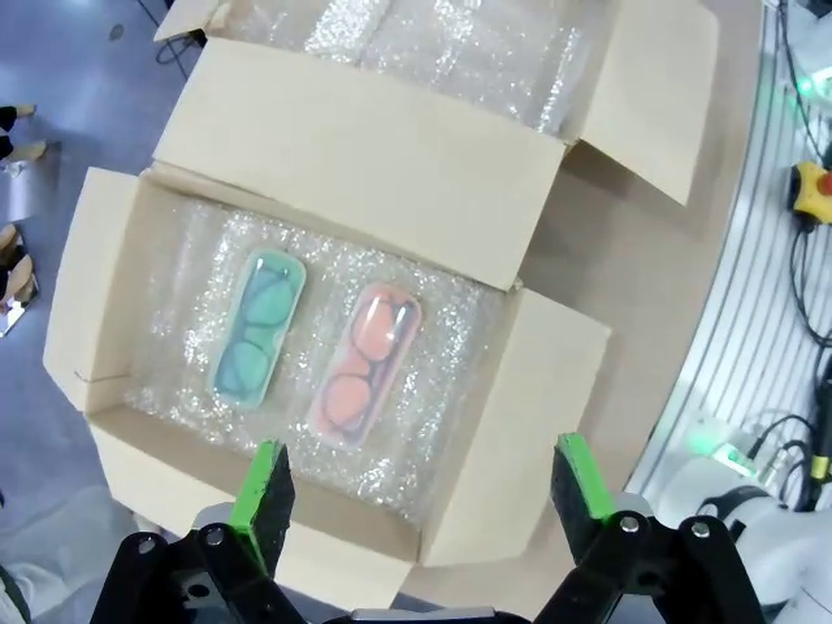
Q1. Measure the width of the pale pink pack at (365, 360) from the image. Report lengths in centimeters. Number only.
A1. 6.1

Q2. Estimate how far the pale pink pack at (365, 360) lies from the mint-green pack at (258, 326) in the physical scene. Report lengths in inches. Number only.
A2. 4.6

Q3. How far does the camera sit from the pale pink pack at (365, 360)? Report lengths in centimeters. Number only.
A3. 45.8

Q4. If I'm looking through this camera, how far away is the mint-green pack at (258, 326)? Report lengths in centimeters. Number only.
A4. 46.1

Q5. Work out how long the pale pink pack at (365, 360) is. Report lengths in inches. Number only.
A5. 6.7

